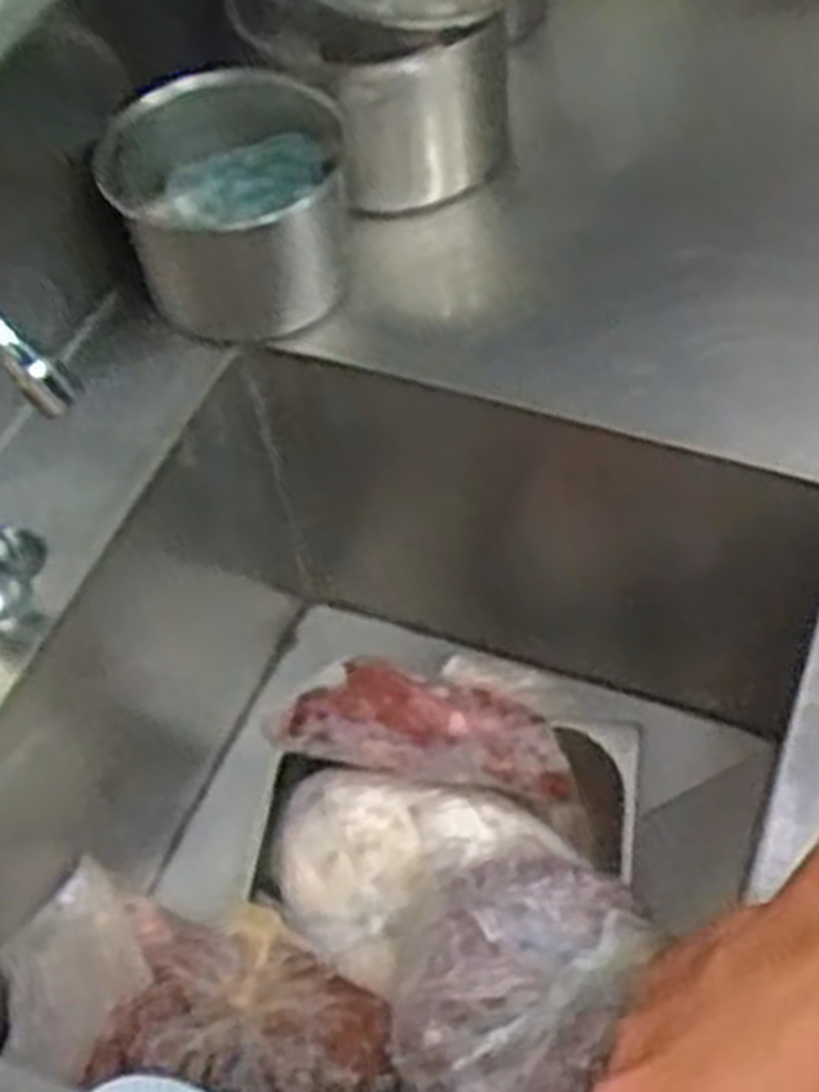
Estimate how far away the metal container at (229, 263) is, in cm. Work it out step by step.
Opposite edges: (222, 67), (220, 343)
Actual span ≈ 18.3 cm
Apparent span = √((222 − 220)² + (343 − 67)²) = 276 px
Focal length ≈ 1380 px
Depth = focal length × actual span / apparent span = 1380 × 18.3 / 276 = 91.5 cm
